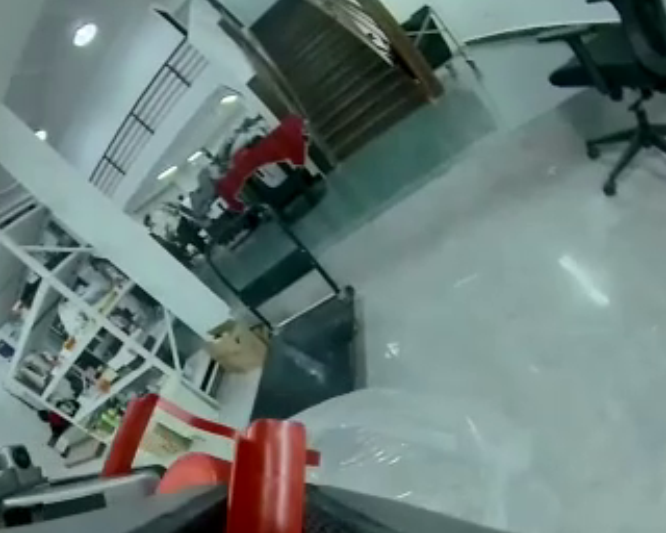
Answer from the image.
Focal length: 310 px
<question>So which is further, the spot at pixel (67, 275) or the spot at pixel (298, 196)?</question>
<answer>The spot at pixel (298, 196) is the farther one.</answer>
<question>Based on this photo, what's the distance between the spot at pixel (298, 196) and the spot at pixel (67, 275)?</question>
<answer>About 2.62 meters apart.</answer>
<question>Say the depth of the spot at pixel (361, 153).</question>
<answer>Somewhere near 3.32 meters.</answer>
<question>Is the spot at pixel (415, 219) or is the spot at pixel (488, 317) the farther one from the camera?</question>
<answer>That would be the spot at pixel (415, 219).</answer>
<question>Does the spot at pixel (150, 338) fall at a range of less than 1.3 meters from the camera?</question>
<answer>no</answer>
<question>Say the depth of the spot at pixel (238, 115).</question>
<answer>7.77 meters from the camera.</answer>
